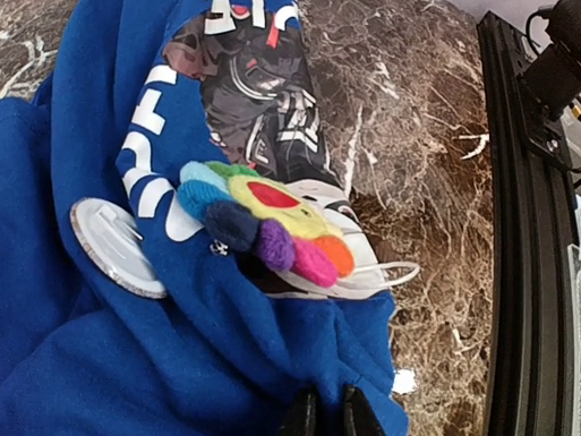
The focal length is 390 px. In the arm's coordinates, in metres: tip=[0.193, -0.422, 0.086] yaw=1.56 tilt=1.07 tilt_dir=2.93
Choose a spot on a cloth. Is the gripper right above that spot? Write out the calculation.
Cloth: at (87, 377)
Going straight down, the gripper lands at: (321, 406)
Offset right in the image: about -0.066 m
Offset up in the image: about 0.003 m
Image right, in the arm's axes = (cos(yaw), sin(yaw)) = (cos(1.56), sin(1.56)) = (0.011, 1.000)
Image up, in the arm's axes = (-sin(yaw), cos(yaw)) = (-1.000, 0.011)
Move = offset right * image right + offset up * image up = -0.066 * (0.011, 1.000) + 0.003 * (-1.000, 0.011) = (-0.004, -0.066) m
Target = tip + move = (0.193, -0.422) + (-0.004, -0.066) = (0.189, -0.488) m
Distance to move = sqrt((-0.004)^2 + (-0.066)^2) = 0.066 m
Lined up (within 0.02 m)? 0.066 >= 0.02, so no
